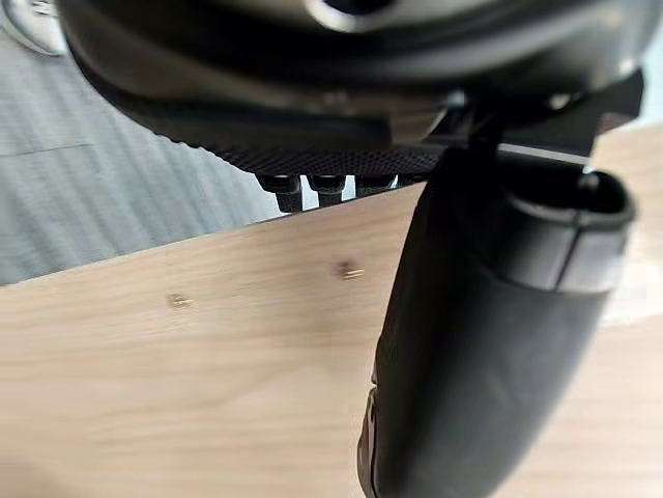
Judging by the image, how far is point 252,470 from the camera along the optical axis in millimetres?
194

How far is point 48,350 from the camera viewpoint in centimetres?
21.0

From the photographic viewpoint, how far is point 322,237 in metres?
0.140

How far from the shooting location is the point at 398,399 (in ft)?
0.211

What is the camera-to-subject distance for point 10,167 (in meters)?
0.583

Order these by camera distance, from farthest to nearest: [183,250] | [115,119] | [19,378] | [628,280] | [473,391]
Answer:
1. [115,119]
2. [19,378]
3. [183,250]
4. [628,280]
5. [473,391]

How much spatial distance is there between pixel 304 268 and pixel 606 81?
0.120 meters

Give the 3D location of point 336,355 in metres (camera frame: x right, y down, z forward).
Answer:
(-0.004, 0.045, 0.153)

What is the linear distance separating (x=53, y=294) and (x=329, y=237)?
0.187m

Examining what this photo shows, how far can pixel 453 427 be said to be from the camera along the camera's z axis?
5.8 cm

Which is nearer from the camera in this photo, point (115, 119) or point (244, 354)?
point (244, 354)

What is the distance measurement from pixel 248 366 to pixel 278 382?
0.019 m

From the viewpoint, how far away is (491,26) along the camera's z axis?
0.038m

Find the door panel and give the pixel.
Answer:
(207,363)

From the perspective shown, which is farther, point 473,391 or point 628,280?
point 628,280

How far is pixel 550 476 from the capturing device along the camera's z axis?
142 mm

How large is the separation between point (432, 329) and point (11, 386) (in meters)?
0.341

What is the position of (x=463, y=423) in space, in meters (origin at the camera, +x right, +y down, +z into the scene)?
(0.022, 0.029, 0.057)
